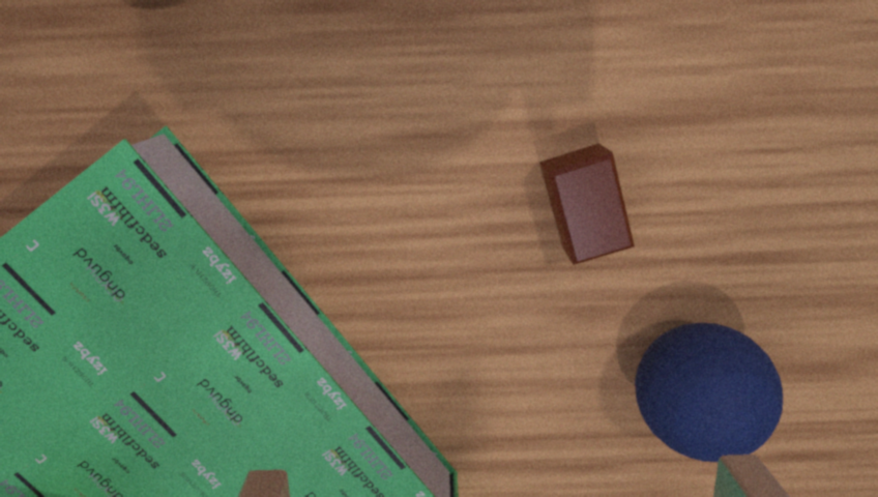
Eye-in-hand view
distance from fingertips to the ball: 10.5cm
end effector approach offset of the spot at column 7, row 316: 8.8cm
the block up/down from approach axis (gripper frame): 2.1cm up
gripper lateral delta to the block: 3.5cm to the right
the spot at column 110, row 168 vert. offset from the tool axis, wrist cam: 3.3cm up
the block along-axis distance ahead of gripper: 9.4cm
